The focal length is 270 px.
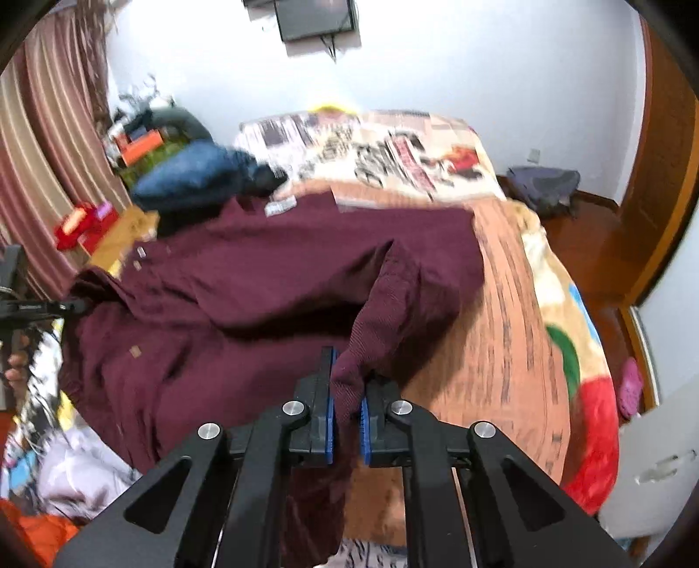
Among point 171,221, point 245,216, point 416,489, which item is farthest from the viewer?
point 171,221

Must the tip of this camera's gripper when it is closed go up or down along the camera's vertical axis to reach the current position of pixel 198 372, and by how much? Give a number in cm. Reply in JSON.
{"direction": "down", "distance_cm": 3.1}

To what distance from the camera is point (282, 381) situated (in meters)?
0.180

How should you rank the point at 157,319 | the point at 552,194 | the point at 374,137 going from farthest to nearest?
1. the point at 552,194
2. the point at 374,137
3. the point at 157,319

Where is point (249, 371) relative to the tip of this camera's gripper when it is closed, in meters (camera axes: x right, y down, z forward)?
(-0.070, 0.024, 0.058)

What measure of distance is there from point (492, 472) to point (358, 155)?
68.6 centimetres

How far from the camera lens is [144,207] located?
408 mm

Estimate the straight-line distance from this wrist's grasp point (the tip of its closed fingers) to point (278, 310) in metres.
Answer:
0.105

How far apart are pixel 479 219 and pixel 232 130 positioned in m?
1.754

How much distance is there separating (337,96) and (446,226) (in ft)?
4.646

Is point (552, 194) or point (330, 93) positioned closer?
point (552, 194)

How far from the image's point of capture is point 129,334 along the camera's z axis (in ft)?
0.798

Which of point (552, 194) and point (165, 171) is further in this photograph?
point (552, 194)

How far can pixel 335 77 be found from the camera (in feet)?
3.751

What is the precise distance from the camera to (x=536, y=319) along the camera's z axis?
0.210 meters

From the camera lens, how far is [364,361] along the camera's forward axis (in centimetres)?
9.3

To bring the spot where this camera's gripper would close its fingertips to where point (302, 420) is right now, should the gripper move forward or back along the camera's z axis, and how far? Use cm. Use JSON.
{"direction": "back", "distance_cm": 5.5}

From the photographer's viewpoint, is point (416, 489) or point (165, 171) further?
point (165, 171)

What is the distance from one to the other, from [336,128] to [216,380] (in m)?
0.746

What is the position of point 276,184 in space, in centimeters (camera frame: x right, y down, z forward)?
(-13.0, -21.5, 50.7)

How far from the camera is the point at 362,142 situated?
0.645 meters

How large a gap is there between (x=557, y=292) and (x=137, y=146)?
1914 mm

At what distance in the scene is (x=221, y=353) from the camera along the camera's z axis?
0.210 meters

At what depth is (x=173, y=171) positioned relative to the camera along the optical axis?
405 mm

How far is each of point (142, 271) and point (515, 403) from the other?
0.517 meters

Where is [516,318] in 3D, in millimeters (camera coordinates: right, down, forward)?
(148, 24, 193)

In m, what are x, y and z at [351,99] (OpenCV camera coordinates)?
(0.056, -1.067, 1.238)
